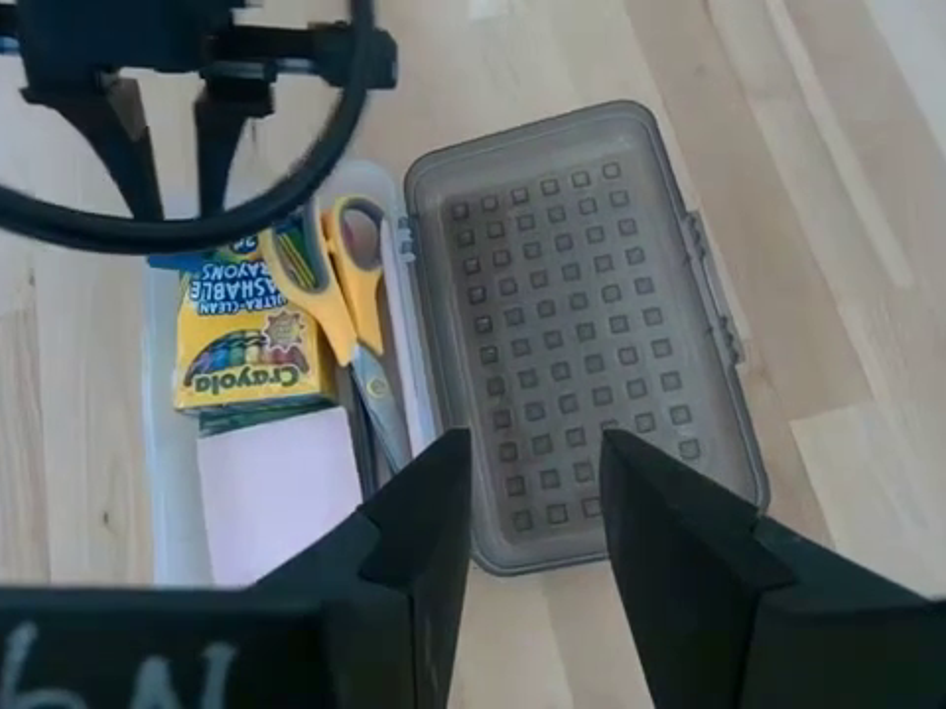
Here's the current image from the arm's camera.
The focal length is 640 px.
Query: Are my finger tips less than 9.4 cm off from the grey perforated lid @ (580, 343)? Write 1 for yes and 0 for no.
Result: 0
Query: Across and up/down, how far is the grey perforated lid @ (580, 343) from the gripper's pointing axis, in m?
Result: right 0.042 m and down 0.054 m
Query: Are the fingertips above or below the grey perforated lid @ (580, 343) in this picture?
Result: below
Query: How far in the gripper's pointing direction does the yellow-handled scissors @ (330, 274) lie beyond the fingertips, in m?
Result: 0.201 m
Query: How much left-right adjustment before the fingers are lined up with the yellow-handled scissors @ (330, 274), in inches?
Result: left 3.2 in
